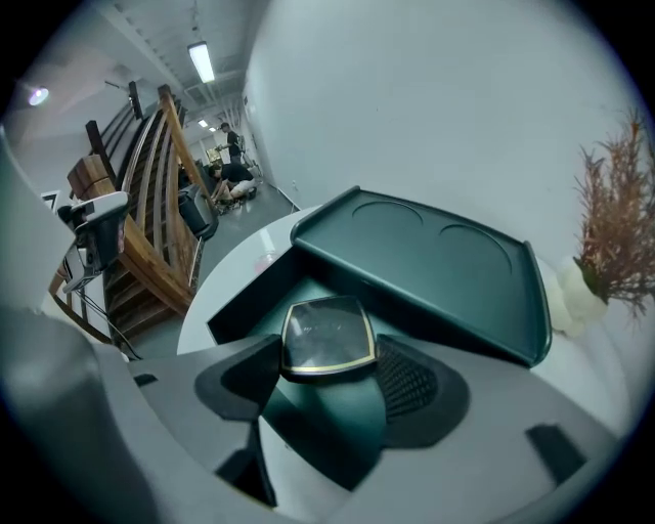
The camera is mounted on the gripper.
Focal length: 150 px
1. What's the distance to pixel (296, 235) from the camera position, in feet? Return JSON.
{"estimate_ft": 0.5}
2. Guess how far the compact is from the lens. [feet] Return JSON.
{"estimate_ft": 0.3}
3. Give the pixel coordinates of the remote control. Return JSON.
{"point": null}
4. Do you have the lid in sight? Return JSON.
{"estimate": true}
